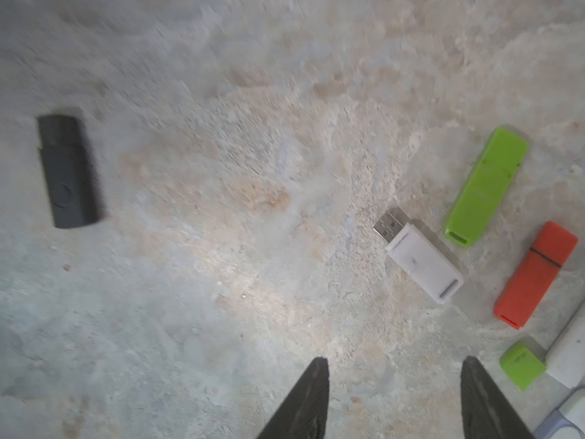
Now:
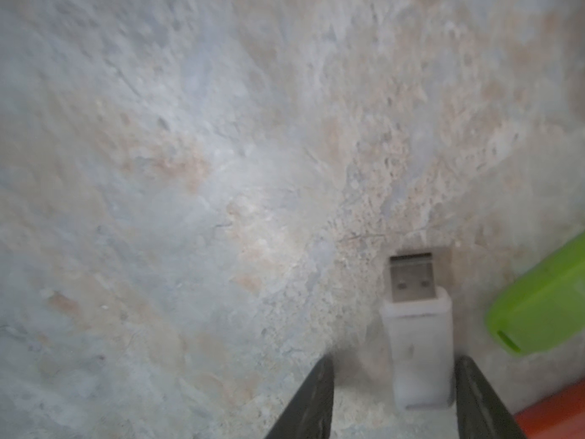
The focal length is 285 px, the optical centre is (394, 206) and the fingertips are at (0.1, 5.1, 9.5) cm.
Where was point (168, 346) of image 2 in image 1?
[278, 314]
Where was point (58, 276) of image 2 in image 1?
[221, 283]
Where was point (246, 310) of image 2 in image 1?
[318, 273]
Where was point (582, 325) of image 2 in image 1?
[490, 213]
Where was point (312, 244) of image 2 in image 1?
[344, 220]
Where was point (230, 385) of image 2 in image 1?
[316, 334]
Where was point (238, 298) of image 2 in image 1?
[312, 266]
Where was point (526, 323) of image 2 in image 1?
[460, 222]
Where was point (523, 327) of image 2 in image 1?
[460, 225]
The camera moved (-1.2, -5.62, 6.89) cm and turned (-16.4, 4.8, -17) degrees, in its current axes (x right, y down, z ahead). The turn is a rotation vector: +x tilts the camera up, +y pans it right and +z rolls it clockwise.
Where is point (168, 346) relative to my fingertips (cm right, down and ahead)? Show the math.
Match in image 1: (278, 314)
Lens distortion: small
With the camera's turn undone = (278, 314) rotated by (16.4, -4.8, 17) degrees = (241, 190)
Shift in y = 190 - 346 = -156 px
Pixels from centre = 190 - 206 = -16 px
Depth = (focal length · move down - pixels from centre · move ahead) / shift = (285 · (-5.62) - (-16) · 6.89) / (-156) = (-1601.7 - (-110.24)) / (-156) = -1491.46 / (-156) = 9.6 cm
Right of the camera ≈ -7.6 cm
Down from the camera ≈ 4.4 cm
From the fingertips = (right, down, depth) - fingertips = (-7.6, 4.4, 9.6) - (0.1, 5.1, 9.5) = (-7.7, -0.7, 0.1) cm
Between the fingers? no
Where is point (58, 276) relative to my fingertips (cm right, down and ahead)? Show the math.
Match in image 1: (221, 283)
Lens distortion: small
With the camera's turn undone = (221, 283) rotated by (16.4, -4.8, 17) degrees = (185, 143)
Shift in y = 143 - 276 = -133 px
Pixels from centre = 143 - 206 = -63 px
Depth = (focal length · move down - pixels from centre · move ahead) / shift = (285 · (-5.62) - (-63) · 6.89) / (-133) = (-1601.7 - (-434.07)) / (-133) = -1167.63 / (-133) = 8.8 cm
Right of the camera ≈ -10.4 cm
Down from the camera ≈ 2.0 cm
From the fingertips = (right, down, depth) - fingertips = (-10.4, 2.0, 8.8) - (0.1, 5.1, 9.5) = (-10.5, -3.1, -0.7) cm
Between the fingers? no
